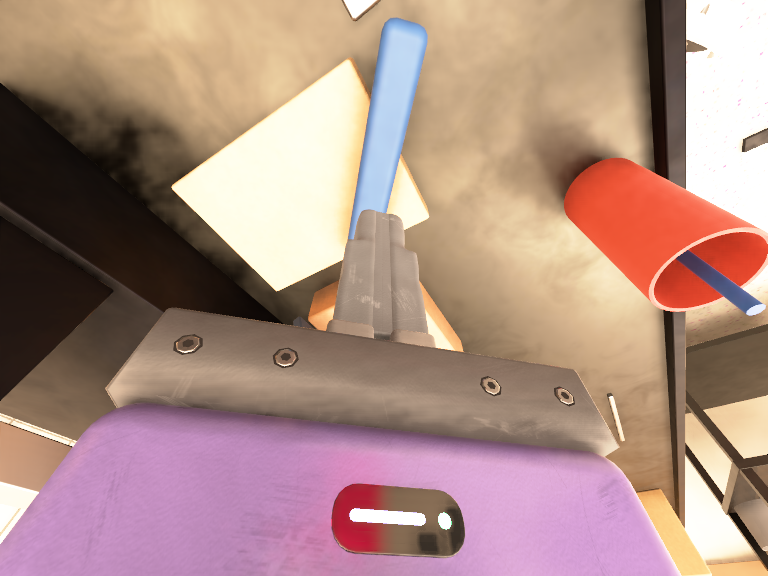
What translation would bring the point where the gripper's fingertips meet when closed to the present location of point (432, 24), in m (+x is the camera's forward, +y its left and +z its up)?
(0.072, -0.039, 0.165)

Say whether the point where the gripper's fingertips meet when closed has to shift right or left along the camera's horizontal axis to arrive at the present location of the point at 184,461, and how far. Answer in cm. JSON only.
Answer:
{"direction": "left", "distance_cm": 2.4}

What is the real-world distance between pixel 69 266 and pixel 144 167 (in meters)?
0.108

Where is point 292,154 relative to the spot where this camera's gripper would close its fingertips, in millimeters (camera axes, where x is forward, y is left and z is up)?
(105, 72, 86)

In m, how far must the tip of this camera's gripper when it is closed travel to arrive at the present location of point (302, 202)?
0.158

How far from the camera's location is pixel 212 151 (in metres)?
0.279

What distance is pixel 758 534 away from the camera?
1270mm

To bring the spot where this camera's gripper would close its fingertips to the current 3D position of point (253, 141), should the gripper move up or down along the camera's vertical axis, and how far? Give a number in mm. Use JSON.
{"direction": "up", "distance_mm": 93}

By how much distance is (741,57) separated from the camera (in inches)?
36.45

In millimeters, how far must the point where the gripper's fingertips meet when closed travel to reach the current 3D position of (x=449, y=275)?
231

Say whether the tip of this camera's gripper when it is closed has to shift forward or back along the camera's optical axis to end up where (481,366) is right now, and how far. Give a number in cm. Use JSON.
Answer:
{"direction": "back", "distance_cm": 8.1}

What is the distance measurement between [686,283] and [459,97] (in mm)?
227

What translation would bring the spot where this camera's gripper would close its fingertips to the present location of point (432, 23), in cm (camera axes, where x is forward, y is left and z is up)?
(7.1, -3.9, 16.5)

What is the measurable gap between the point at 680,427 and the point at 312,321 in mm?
691

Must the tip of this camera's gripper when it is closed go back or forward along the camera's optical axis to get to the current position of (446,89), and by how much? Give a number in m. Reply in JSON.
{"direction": "forward", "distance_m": 0.097}

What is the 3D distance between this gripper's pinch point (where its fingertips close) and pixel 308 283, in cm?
24.1

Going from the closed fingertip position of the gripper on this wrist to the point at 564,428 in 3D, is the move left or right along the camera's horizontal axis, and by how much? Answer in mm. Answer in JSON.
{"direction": "right", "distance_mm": 40}

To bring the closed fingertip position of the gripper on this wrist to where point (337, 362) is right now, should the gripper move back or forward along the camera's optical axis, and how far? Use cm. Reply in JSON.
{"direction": "back", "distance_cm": 8.9}

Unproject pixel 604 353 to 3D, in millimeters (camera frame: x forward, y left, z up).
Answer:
(459, -326, -97)

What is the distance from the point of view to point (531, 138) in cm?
27.1
